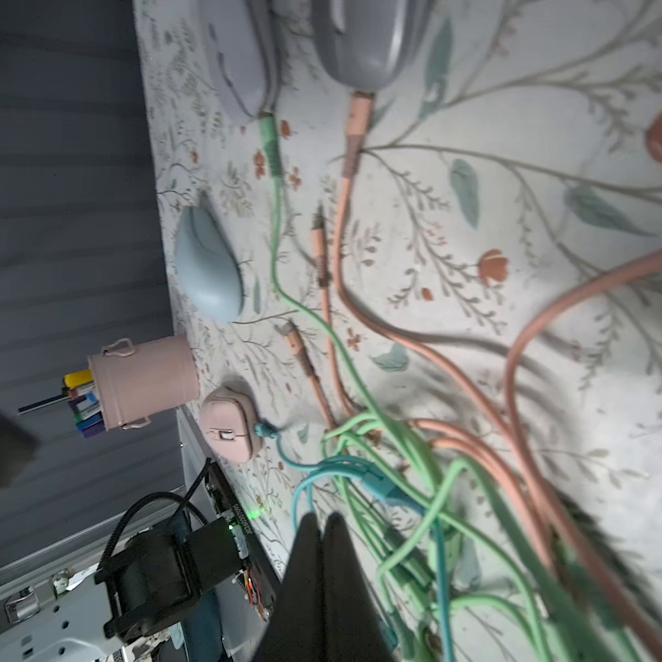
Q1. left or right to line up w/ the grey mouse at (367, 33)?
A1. Right.

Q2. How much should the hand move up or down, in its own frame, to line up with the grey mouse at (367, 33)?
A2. Up by 114 millimeters.

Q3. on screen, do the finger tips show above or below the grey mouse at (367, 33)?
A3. Below.

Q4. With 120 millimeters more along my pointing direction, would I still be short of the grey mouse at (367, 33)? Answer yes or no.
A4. No.

